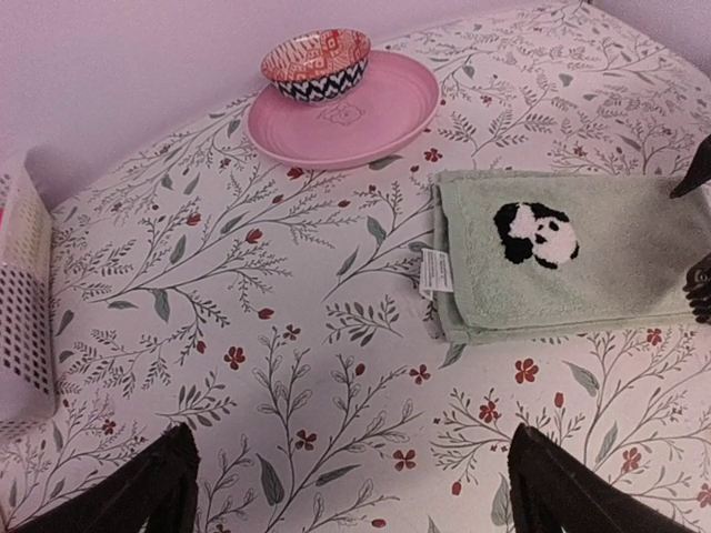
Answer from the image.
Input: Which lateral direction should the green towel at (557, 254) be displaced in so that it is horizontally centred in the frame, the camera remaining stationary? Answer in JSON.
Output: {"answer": "left"}
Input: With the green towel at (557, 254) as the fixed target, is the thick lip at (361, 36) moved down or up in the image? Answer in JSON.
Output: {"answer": "down"}
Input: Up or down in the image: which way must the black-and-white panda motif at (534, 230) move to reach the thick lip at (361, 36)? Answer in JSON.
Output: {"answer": "up"}
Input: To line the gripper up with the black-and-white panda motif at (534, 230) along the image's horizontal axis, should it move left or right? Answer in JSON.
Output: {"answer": "right"}
